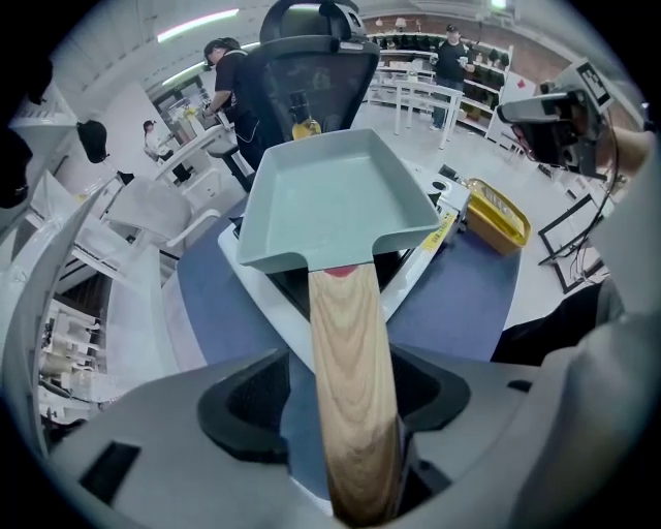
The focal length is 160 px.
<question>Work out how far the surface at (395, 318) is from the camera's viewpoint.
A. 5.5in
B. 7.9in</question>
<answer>B</answer>
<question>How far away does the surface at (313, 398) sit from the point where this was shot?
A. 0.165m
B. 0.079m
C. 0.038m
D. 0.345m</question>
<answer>A</answer>
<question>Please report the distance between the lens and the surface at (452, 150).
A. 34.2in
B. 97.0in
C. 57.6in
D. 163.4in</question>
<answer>C</answer>
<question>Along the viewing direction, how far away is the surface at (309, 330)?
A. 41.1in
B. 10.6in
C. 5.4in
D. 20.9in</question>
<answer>C</answer>
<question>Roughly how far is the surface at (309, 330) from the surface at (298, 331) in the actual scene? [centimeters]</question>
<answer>1.1cm</answer>
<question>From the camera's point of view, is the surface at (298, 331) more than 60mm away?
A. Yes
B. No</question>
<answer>A</answer>
